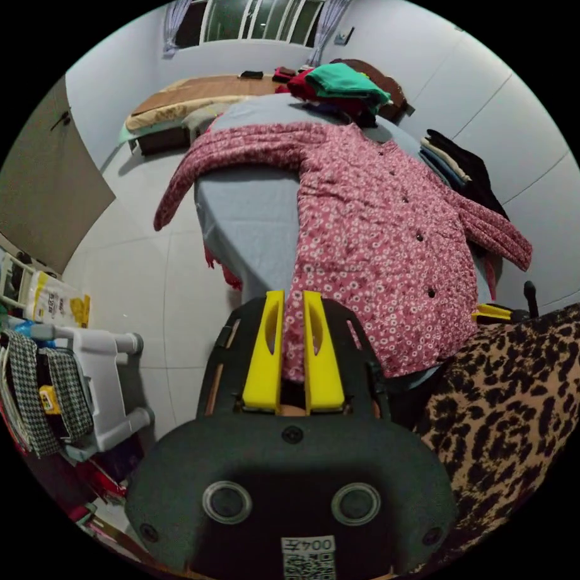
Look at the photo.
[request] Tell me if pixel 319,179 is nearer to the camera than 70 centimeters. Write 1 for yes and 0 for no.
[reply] 1
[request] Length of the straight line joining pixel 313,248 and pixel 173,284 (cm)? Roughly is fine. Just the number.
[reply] 125
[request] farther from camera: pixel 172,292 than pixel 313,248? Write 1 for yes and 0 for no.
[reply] 1
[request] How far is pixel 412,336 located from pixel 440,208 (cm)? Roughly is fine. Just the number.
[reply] 51
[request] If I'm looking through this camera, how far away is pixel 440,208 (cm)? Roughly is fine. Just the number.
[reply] 46
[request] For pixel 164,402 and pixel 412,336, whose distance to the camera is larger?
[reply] pixel 164,402
